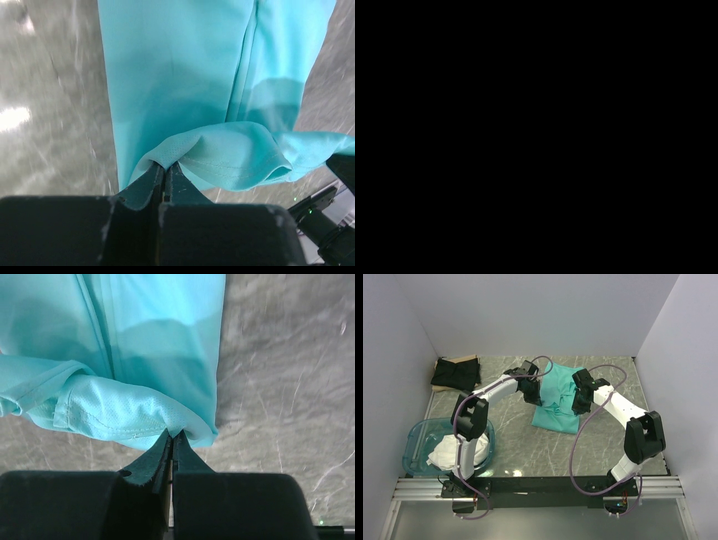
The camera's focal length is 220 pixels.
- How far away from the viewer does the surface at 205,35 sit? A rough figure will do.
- 17 centimetres.
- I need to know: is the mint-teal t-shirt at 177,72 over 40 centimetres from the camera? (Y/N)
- N.
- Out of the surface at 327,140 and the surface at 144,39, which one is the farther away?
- The surface at 327,140.
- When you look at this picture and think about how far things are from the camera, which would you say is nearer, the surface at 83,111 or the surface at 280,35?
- The surface at 83,111.
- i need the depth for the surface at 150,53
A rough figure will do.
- 16 centimetres.
